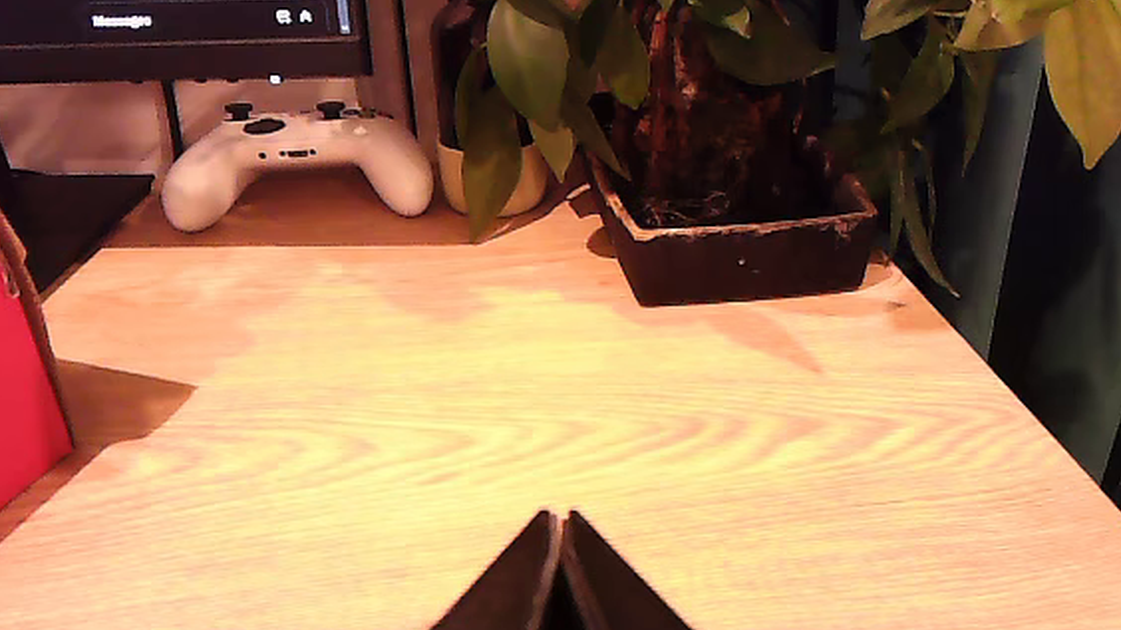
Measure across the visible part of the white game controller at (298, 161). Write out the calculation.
Actual size ≈ 14.9 cm
Edge pixels: (169, 171), (423, 152)
Size in the image = √((423 - 169)² + (171 - 152)²) = 255 px
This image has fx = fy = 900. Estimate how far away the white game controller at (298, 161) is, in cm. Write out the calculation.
Distance from the camera = focal length · actual size / size in the image = 900 · 14.9 / 255 = 52.6 cm
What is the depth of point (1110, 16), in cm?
31.9
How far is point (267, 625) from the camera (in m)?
0.29
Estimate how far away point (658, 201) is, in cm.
50.0
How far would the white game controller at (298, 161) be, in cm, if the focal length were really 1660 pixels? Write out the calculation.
Distance from the camera = focal length · actual size / size in the image = 1660 · 14.9 / 255 = 97.0 cm
